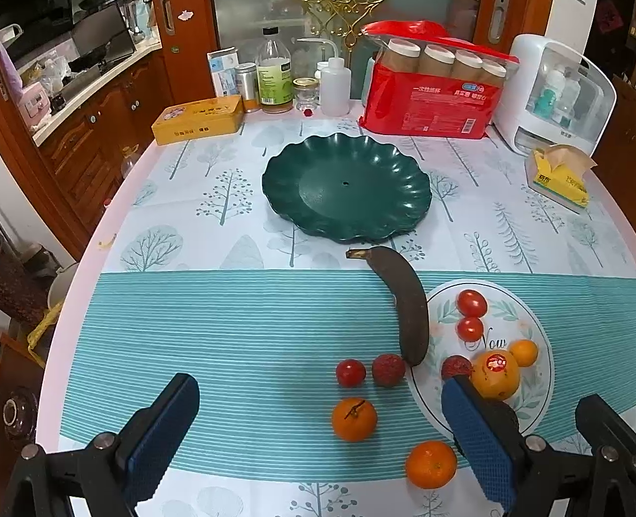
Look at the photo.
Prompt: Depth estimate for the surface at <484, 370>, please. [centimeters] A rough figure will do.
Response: 24 centimeters

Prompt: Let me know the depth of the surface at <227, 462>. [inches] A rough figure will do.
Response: 9 inches

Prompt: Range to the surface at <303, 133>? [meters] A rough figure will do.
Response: 0.55 meters

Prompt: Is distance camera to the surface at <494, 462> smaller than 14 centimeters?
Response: Yes

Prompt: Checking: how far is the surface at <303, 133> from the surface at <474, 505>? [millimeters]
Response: 620 millimeters

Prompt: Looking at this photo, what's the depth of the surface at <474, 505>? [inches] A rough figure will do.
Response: 8 inches

